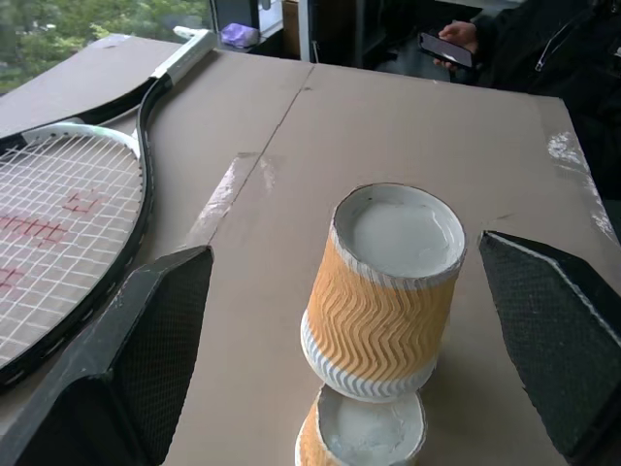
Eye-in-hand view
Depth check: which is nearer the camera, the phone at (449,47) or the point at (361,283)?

the point at (361,283)

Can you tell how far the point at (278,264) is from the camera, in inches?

14 inches

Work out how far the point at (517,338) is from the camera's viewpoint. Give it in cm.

9 centimeters

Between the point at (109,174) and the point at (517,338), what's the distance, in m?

0.43 meters

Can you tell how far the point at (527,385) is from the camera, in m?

0.08 meters

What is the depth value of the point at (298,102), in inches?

22 inches

